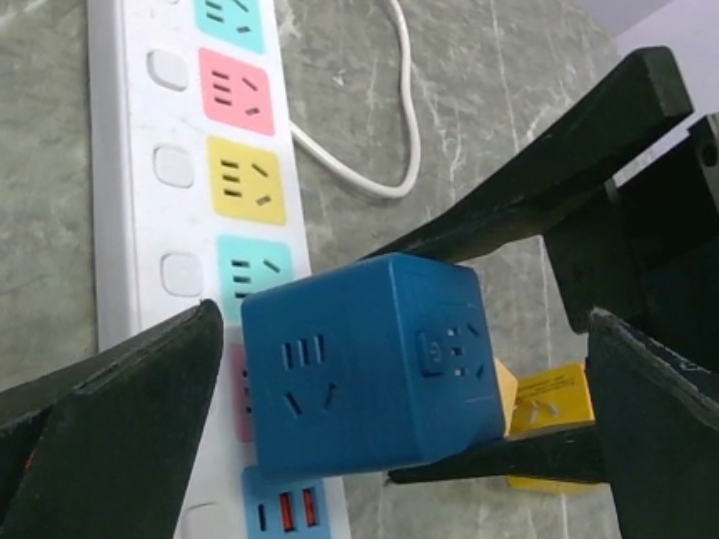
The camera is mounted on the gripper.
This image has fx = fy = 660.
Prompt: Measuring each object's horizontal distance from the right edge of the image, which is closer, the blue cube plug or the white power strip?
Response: The blue cube plug.

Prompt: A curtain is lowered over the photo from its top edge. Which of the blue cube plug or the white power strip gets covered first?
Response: The white power strip.

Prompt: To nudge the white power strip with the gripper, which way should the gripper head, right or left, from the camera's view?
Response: Left.

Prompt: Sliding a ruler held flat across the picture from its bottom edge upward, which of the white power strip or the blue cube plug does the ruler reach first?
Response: The blue cube plug.

